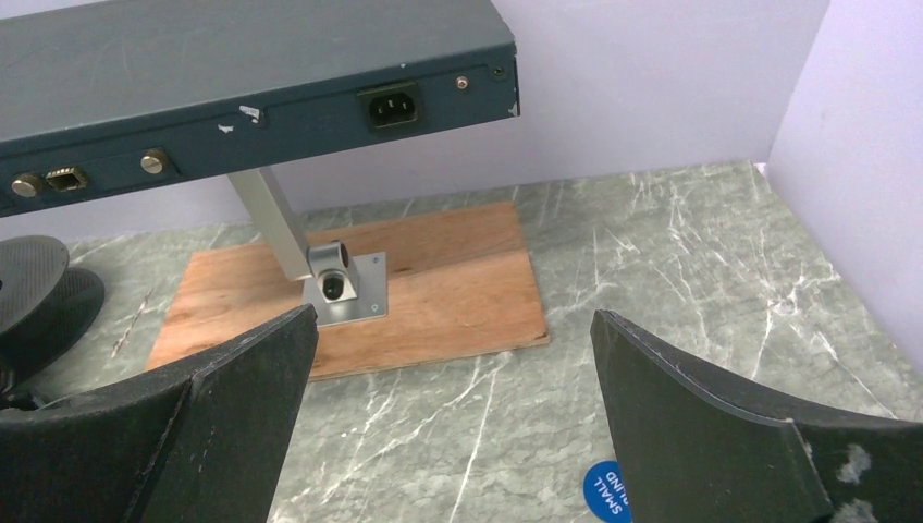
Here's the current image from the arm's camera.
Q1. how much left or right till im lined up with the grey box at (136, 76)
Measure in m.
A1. 0.194 m left

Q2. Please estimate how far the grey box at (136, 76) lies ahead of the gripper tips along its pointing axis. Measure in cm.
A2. 18.0 cm

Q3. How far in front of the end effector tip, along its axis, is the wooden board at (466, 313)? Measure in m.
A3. 0.206 m

